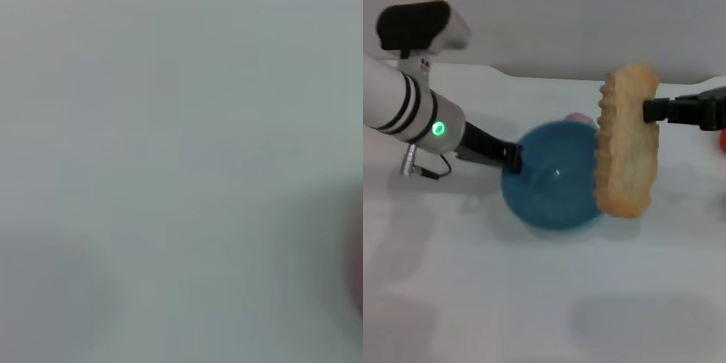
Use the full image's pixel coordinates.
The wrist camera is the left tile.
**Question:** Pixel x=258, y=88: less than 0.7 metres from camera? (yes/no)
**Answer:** Yes.

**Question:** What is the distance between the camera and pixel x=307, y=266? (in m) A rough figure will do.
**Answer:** 0.30 metres.

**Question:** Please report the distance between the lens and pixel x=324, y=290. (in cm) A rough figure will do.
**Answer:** 29 centimetres.

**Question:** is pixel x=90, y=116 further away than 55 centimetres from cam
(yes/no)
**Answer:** No.

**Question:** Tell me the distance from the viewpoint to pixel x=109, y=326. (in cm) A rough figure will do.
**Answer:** 27 centimetres.

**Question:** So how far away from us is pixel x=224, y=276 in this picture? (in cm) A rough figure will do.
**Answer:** 29 centimetres.

